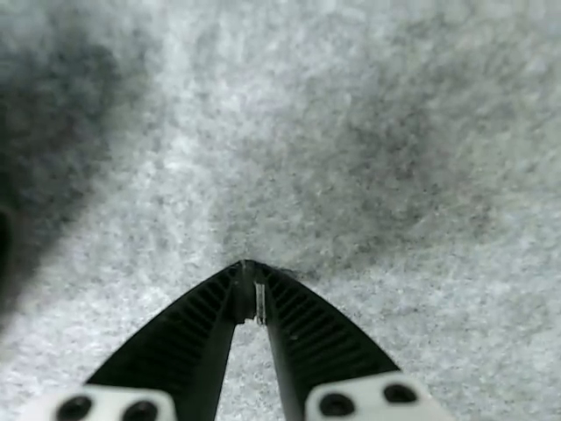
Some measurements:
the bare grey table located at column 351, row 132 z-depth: 9.6 centimetres
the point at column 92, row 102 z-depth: 9.0 centimetres
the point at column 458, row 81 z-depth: 9.0 centimetres
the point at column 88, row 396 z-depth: 7.4 centimetres
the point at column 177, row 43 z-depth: 8.4 centimetres
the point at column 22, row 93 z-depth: 8.8 centimetres
